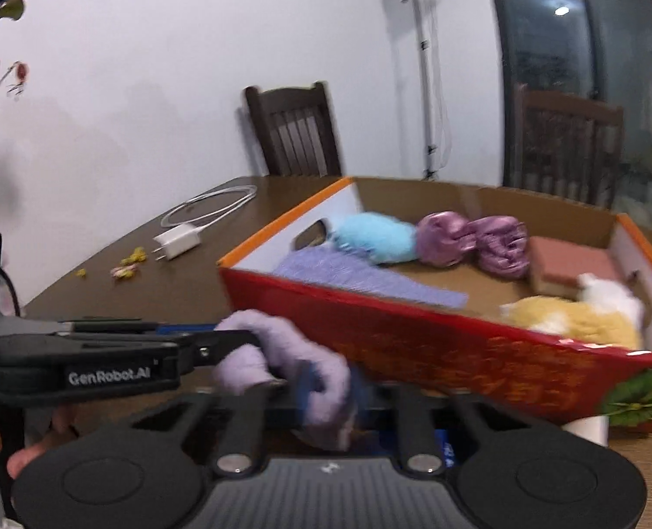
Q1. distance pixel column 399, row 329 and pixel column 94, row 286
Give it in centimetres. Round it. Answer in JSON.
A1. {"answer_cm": 45}

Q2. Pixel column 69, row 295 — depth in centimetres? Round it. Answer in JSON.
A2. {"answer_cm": 38}

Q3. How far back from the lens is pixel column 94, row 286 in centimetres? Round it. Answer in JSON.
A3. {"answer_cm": 39}

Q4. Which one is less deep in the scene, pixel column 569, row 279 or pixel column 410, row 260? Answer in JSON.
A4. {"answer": "pixel column 569, row 279"}

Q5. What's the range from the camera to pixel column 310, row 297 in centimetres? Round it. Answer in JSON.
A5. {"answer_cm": 18}

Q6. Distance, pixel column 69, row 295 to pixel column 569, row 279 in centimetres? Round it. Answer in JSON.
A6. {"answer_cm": 62}

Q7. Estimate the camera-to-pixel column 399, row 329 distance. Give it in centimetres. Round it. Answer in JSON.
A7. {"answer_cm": 16}

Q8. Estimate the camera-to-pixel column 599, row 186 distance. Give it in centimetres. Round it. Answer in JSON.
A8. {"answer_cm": 103}

